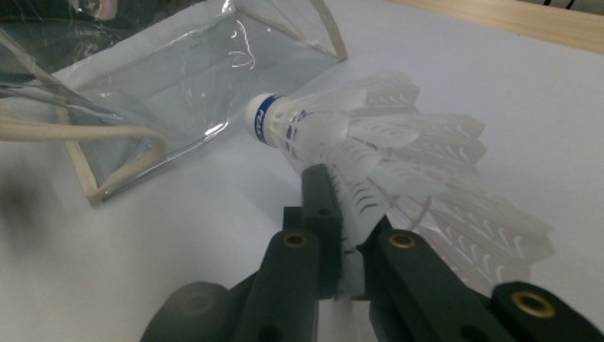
[INFO] the surface at (161, 278)-the surface at (406, 257) closer to camera: the surface at (406, 257)
[INFO] the surface at (71, 71) camera depth: 38 centimeters
[INFO] farther target (the surface at (599, 251), the surface at (569, 178)): the surface at (569, 178)
[INFO] Distance (the surface at (599, 251), the surface at (406, 257)): 15 centimeters
[INFO] depth to the surface at (573, 157): 18 centimeters
[INFO] the surface at (100, 260) distance from lens: 20 centimeters
[INFO] the surface at (573, 157) ↔ the surface at (161, 278) distance: 25 centimeters
[INFO] distance the surface at (100, 260) to the surface at (71, 71): 30 centimeters
